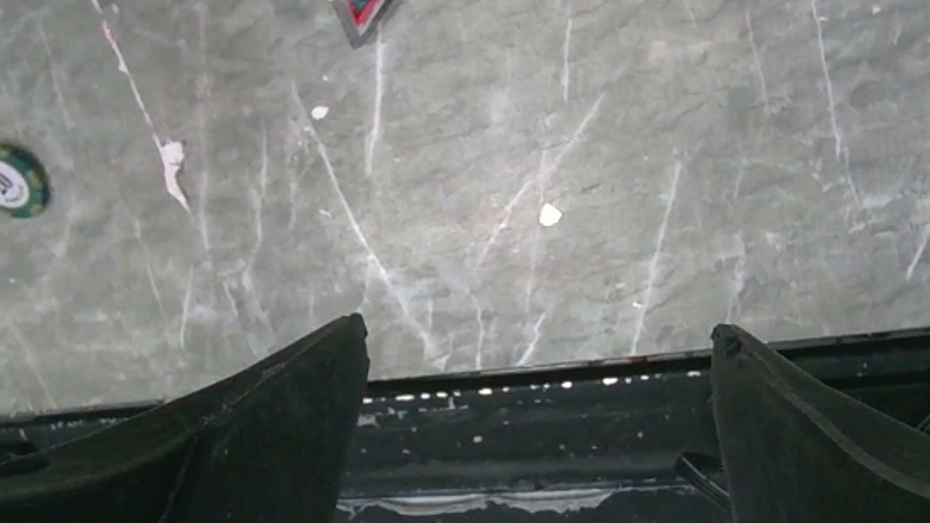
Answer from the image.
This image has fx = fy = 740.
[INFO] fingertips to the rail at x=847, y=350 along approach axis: 8.4 centimeters.
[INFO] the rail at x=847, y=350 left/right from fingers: Right: 12.6 centimeters.
